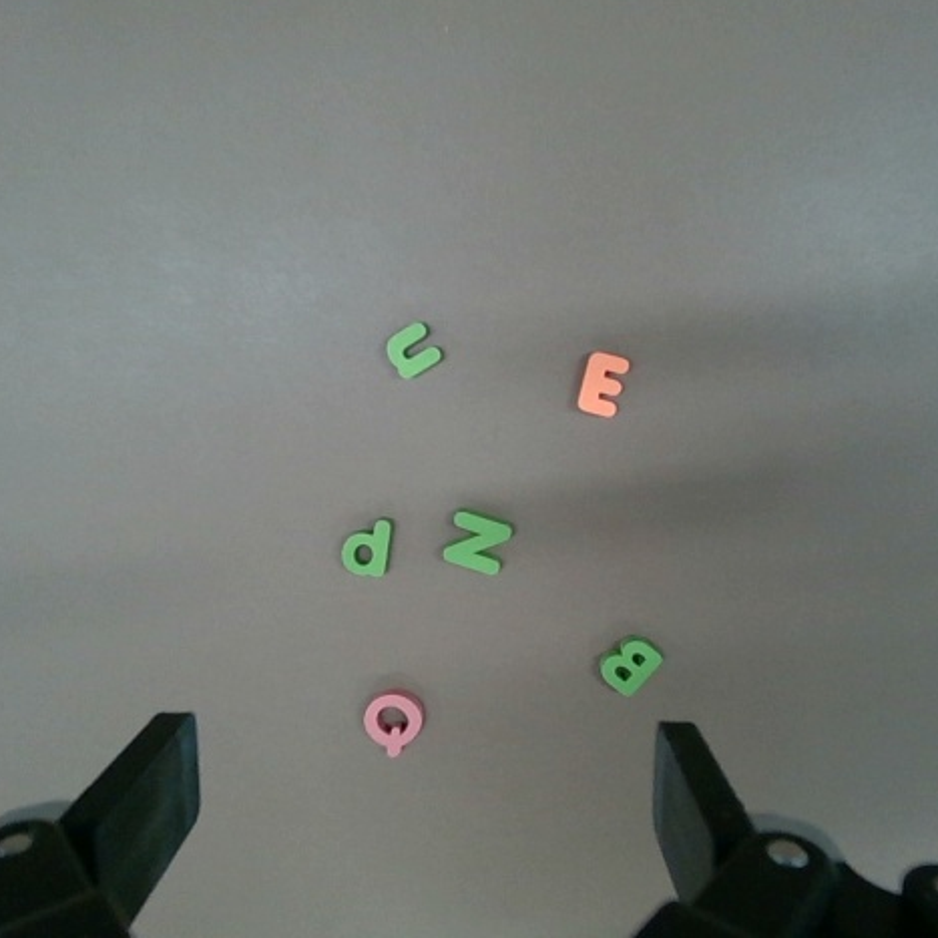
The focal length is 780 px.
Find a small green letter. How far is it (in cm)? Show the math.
Position in the image: (633, 661)
Edges: (609, 685), (651, 642)
Size in pixels = √((651 - 609)² + (685 - 642)²) = 60 px
Real size ≈ 3.4 cm
Depth = focal length × real size / size in pixels = 780 × 3.4 / 60 = 44.2 cm
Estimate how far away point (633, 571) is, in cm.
43.2
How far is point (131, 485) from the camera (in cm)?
42.5
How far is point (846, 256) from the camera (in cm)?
40.0
